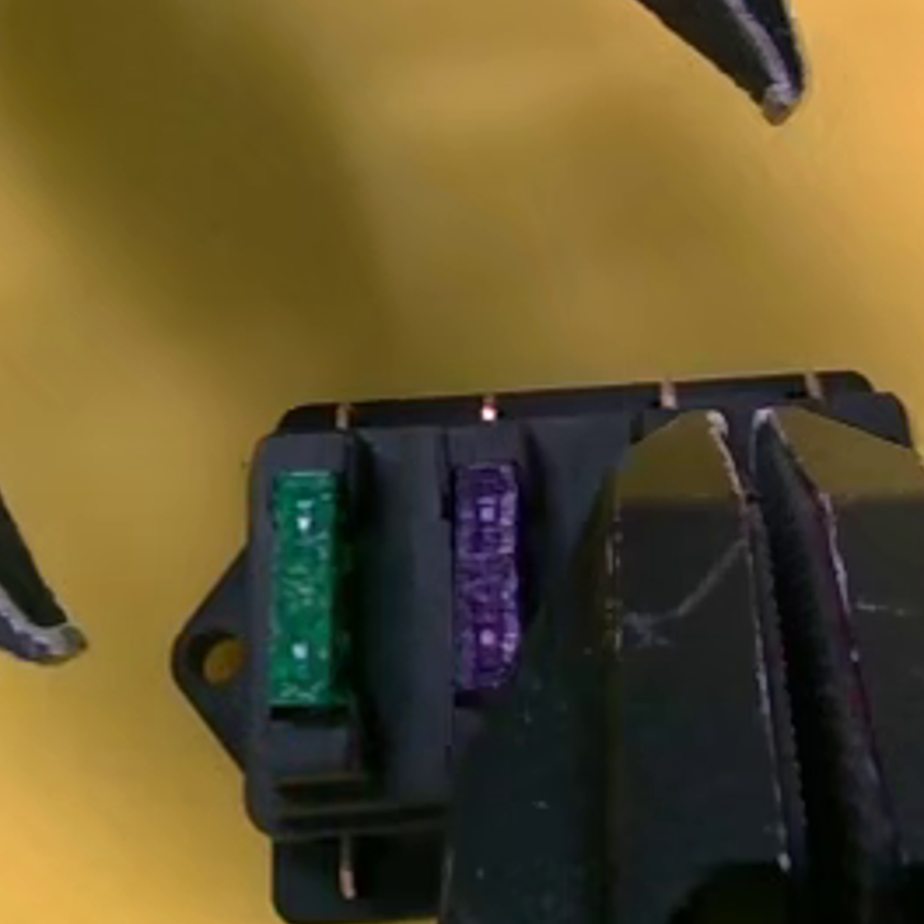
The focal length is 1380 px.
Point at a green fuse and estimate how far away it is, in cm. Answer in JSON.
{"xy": [309, 495], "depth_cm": 12.5}
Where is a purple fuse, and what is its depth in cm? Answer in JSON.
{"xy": [488, 491], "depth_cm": 12.7}
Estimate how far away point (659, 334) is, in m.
0.16
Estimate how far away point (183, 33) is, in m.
0.16
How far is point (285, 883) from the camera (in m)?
0.13
